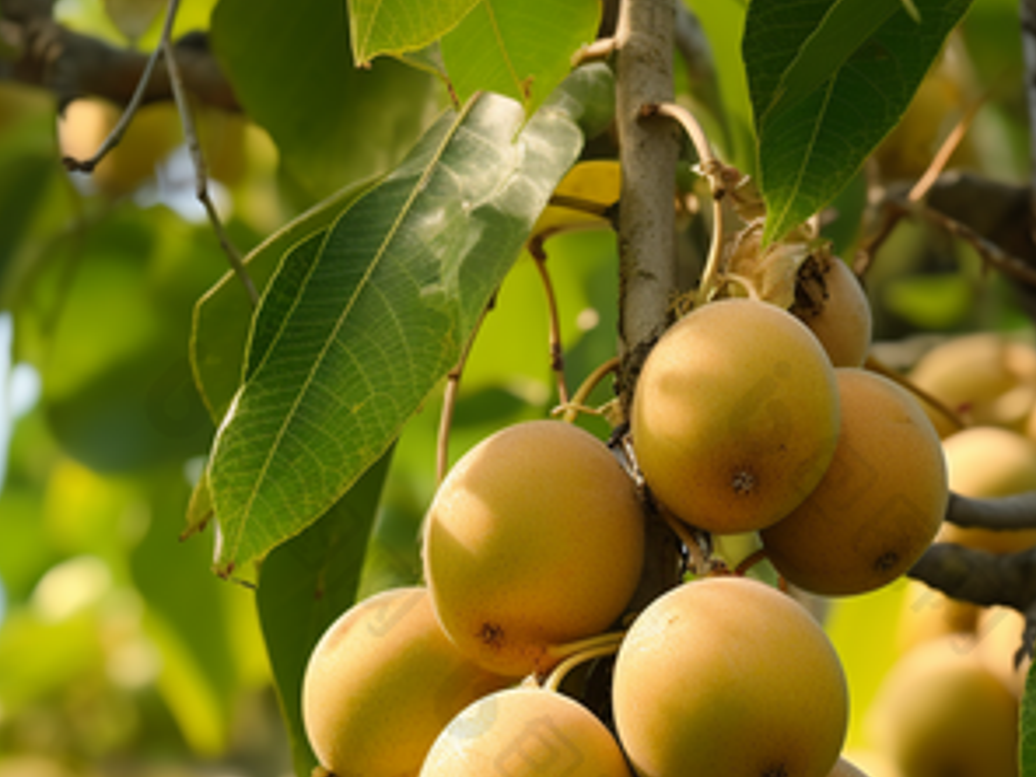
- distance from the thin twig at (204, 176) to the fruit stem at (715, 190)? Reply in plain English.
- Close to 101 millimetres.
